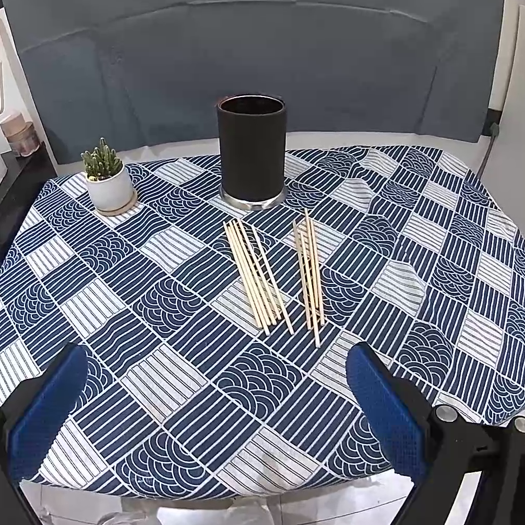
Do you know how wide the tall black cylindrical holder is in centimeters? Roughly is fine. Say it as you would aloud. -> Ten centimetres.
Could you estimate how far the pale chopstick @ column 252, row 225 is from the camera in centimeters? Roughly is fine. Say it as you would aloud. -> Forty-nine centimetres.
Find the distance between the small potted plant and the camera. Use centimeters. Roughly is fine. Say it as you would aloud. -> Forty-nine centimetres.
